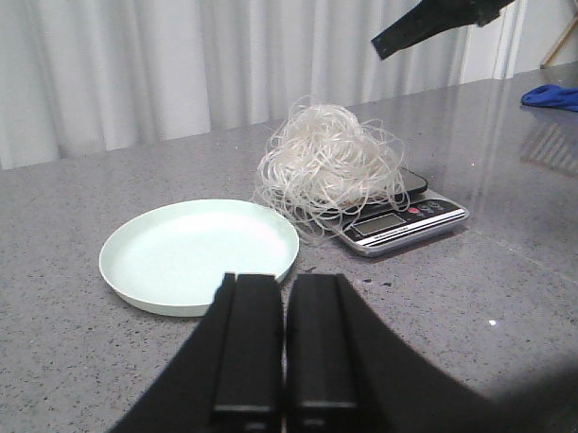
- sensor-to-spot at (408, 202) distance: 51 centimeters
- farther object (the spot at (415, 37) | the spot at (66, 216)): the spot at (66, 216)
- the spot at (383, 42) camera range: 40 centimeters
